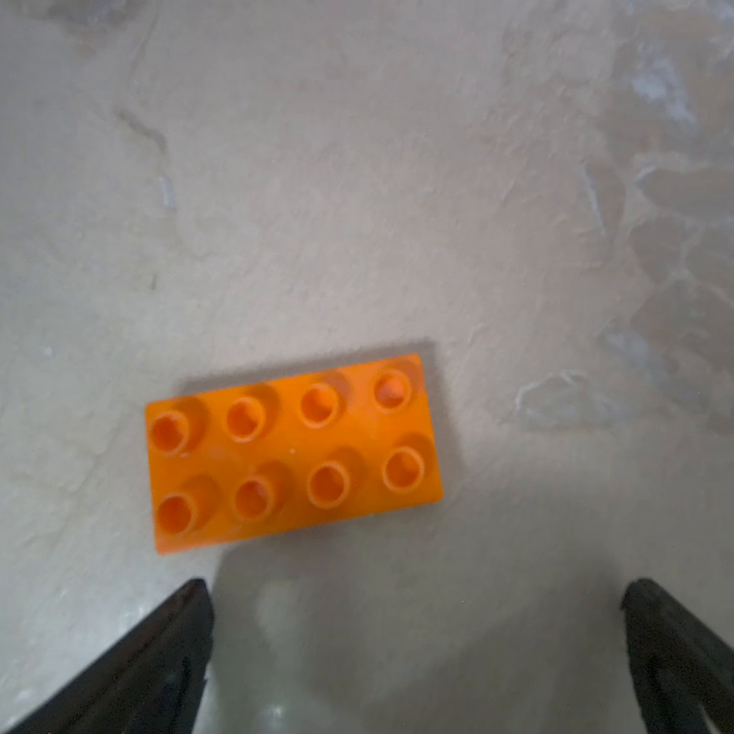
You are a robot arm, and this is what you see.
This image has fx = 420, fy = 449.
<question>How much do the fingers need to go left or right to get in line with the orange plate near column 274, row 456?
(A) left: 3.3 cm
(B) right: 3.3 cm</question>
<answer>(A)</answer>
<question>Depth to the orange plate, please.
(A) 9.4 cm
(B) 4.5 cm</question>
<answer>(A)</answer>
